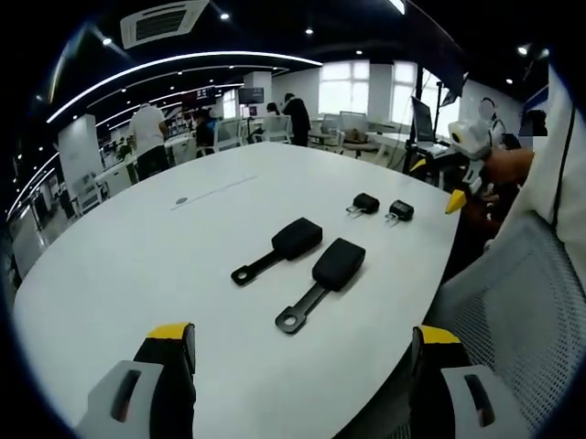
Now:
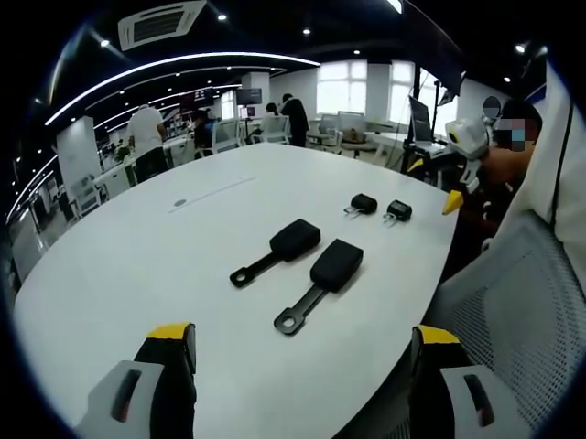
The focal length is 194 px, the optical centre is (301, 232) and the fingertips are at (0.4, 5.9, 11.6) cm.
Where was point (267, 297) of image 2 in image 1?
[269, 296]
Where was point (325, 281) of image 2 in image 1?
[327, 280]
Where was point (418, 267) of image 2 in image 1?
[422, 265]
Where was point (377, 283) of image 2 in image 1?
[379, 282]
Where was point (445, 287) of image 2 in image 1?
[446, 287]
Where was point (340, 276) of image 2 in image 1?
[341, 275]
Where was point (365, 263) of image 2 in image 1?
[367, 263]
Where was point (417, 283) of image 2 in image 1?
[419, 284]
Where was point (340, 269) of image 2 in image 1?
[342, 268]
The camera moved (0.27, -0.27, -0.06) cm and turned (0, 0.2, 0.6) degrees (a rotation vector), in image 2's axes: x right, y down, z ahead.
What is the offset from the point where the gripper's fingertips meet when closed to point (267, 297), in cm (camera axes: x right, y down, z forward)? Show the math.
In image 1: (269, 296)
Lens distortion: small
Without the rotation = (269, 296) rotated by (0, -0.2, -0.6) degrees = (269, 296)
Shift in x = 269 - 267 = 2 px, too small to triangulate
Depth by eye: about 24.3 cm
Right of the camera: about -4.4 cm
Down from the camera: about 8.5 cm
Offset = (right, down, depth) - fingertips = (-4.4, 8.5, 24.3) - (0.4, 5.9, 11.6) = (-4.8, 2.6, 12.7) cm
Is that point where the fingertips would close? no
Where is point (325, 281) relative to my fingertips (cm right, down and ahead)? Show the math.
In image 1: (327, 280)
Lens distortion: small
Without the rotation = (327, 280) rotated by (0, -0.2, -0.6) degrees = (327, 280)
Shift in x = 327 - 325 = 2 px, too small to triangulate
Depth by eye: about 24.0 cm
Right of the camera = (x - centre x) * depth / focal length = (325 - 301) * 24.0 / 194 = 3.0 cm
Down from the camera = (y - centre y) * depth / focal length = (281 - 232) * 24.0 / 194 = 6.1 cm
Offset = (right, down, depth) - fingertips = (3.0, 6.1, 24.0) - (0.4, 5.9, 11.6) = (2.6, 0.2, 12.4) cm
Is that point where the fingertips would close? no
